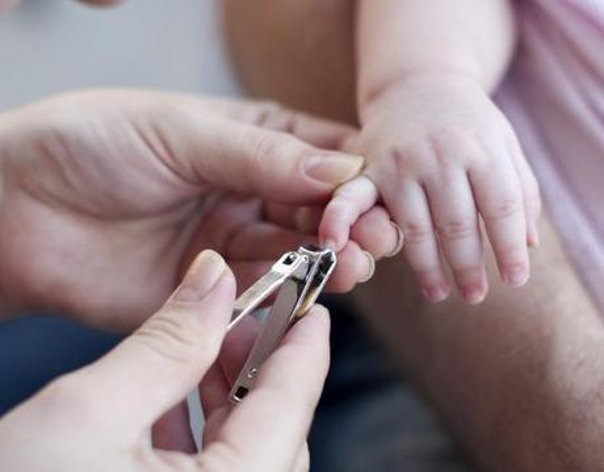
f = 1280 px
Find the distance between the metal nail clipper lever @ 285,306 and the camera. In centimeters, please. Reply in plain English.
From the viewpoint of this photo, the metal nail clipper lever @ 285,306 is 36.7 cm away.

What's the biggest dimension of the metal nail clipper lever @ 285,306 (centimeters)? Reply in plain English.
In the real world, the longest dimension of the metal nail clipper lever @ 285,306 is about 5.0 cm.

